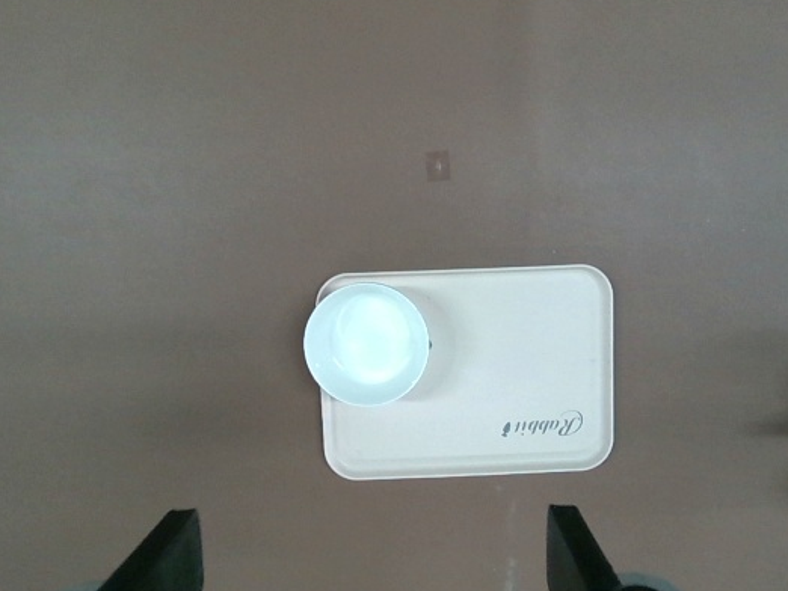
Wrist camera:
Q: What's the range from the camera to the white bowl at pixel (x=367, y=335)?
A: About 59.4 cm from the camera.
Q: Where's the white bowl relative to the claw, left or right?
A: The answer is left.
